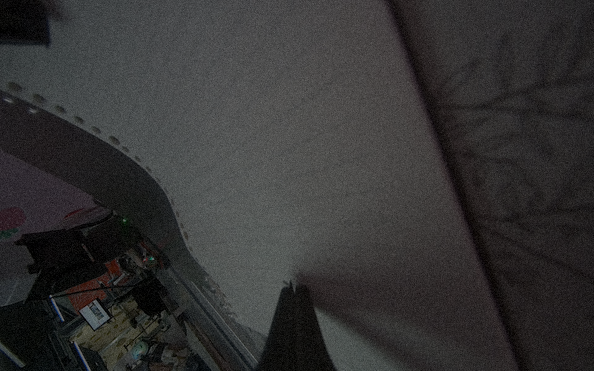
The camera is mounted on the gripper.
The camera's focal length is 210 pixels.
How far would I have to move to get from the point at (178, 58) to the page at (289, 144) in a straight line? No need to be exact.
4 cm
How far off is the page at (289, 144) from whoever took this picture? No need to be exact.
6 cm
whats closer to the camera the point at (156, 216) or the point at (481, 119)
the point at (481, 119)
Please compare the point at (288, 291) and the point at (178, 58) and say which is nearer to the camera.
the point at (178, 58)
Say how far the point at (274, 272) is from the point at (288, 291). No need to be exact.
2 cm
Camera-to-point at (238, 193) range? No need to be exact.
9 cm
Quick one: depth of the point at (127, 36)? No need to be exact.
7 cm
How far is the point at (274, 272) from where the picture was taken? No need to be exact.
11 cm
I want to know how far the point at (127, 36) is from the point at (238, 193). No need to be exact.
6 cm
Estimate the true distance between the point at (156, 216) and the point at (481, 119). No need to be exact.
22 cm
